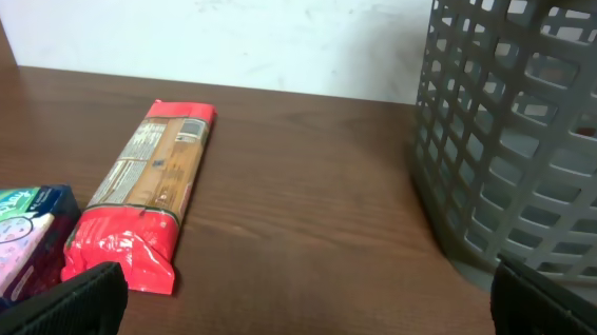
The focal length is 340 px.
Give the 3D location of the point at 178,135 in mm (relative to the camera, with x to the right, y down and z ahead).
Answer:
(-143, -38, 405)

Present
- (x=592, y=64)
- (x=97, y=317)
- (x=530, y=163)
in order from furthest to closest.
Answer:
(x=530, y=163), (x=592, y=64), (x=97, y=317)

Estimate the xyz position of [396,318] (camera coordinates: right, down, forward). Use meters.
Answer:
(0.075, 0.116, 0.266)

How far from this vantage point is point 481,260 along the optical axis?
0.269m

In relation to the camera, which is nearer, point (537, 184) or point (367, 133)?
point (537, 184)

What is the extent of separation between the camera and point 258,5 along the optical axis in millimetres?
527

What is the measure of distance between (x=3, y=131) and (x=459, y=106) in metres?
0.541

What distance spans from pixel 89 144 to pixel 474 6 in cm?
43.9

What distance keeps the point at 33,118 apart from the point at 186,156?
27.2 cm

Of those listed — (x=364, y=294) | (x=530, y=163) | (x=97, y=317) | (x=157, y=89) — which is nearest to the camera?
(x=97, y=317)

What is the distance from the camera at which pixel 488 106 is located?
0.228 metres

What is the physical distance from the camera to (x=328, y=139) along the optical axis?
48.0cm

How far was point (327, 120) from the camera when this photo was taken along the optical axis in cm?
52.8

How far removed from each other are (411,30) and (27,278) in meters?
0.550

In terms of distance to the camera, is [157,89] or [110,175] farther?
[157,89]

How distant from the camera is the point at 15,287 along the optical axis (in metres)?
0.211

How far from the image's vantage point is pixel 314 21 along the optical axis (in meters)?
0.534

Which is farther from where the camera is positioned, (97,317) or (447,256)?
(447,256)

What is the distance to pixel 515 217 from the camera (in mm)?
232

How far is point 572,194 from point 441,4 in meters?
0.195

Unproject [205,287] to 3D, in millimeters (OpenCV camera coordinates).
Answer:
(-75, 96, 273)

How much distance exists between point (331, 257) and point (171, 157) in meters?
0.199

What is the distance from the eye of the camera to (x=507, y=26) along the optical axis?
0.206m
